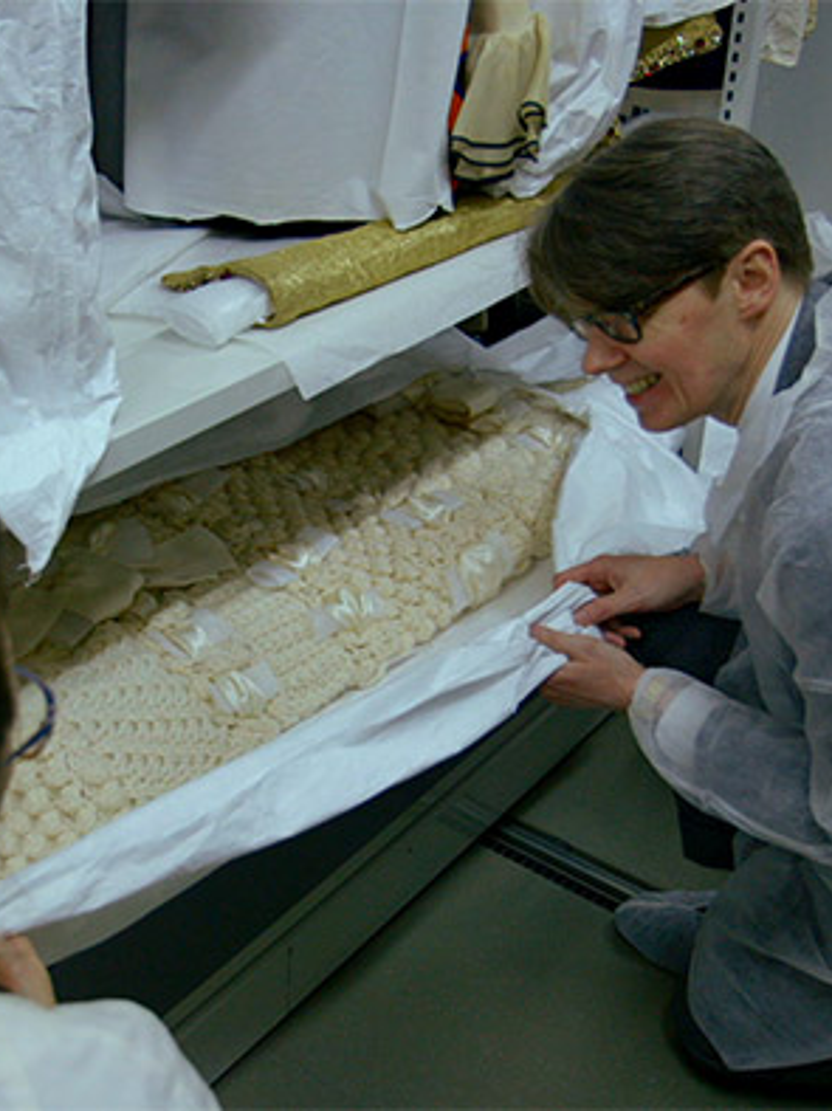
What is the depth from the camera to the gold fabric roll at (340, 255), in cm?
123.9
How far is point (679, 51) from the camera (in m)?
1.435
